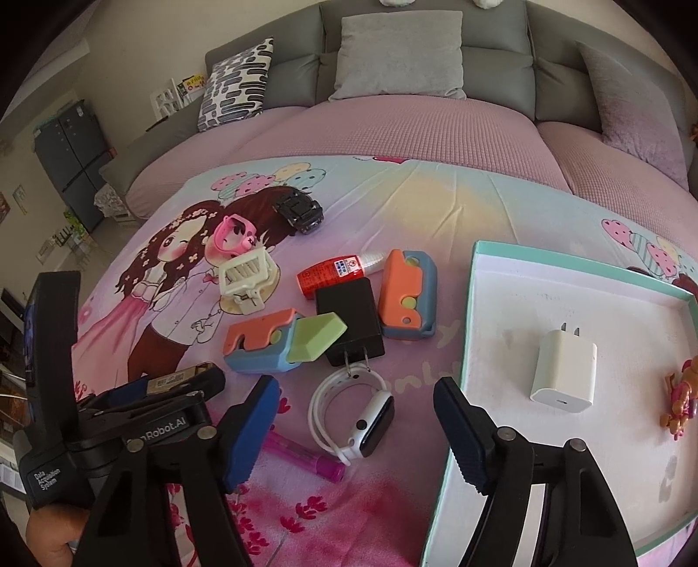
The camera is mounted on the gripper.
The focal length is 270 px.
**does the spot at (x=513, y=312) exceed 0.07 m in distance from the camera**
yes

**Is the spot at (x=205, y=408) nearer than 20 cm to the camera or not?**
yes

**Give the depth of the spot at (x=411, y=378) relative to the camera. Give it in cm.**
16.8 cm

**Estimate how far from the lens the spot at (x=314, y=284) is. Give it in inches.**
8.2 in

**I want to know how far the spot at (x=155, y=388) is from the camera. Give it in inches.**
6.8 in

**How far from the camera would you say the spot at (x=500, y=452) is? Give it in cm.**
6.5 cm

